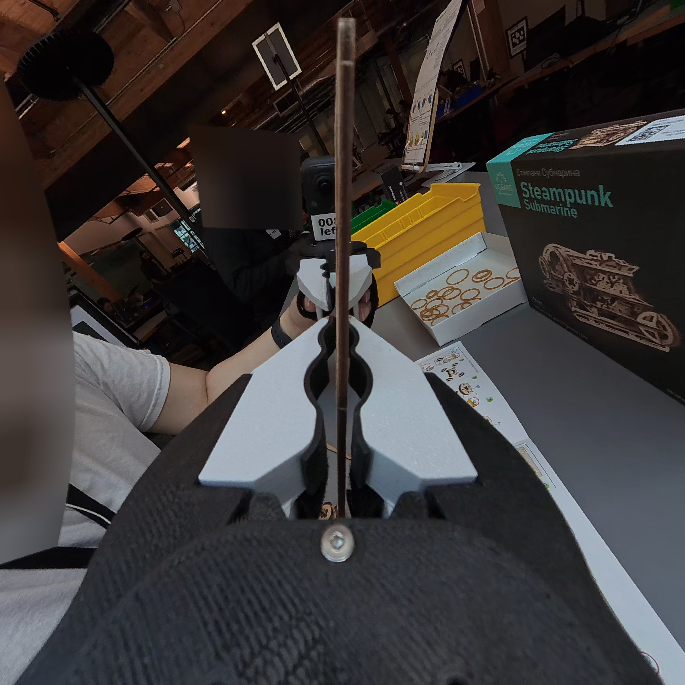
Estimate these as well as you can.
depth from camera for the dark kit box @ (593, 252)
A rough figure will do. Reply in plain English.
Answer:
The depth is 20 centimetres.
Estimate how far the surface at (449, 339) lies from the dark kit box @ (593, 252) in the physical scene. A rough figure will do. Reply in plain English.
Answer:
Close to 18 centimetres.
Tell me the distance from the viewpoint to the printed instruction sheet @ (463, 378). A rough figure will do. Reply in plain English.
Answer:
Depth: 29 centimetres.
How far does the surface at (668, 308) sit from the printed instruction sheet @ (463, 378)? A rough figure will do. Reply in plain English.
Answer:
I'd say 15 centimetres.
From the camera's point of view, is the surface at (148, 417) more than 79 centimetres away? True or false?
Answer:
False
